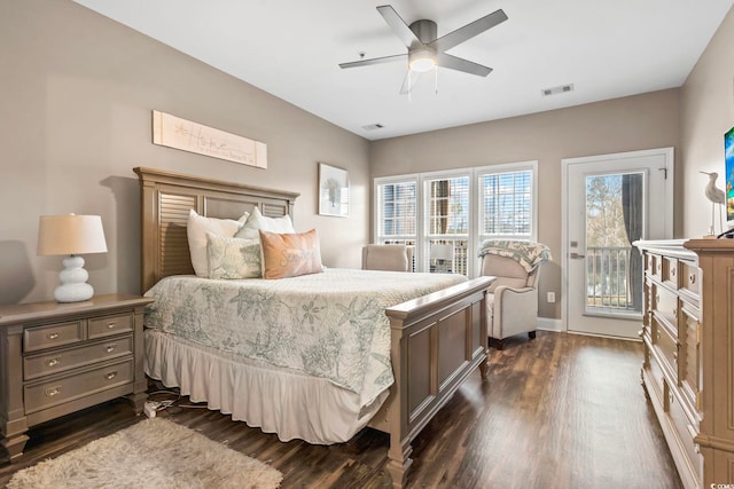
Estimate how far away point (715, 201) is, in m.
2.229
